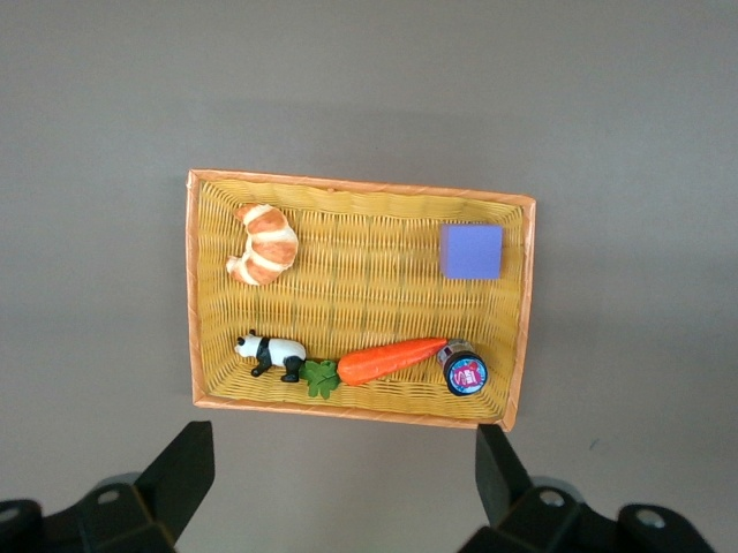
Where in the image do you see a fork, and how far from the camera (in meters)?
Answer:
Not in view
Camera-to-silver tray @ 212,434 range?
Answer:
Not in frame
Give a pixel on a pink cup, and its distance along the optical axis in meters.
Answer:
Not in view
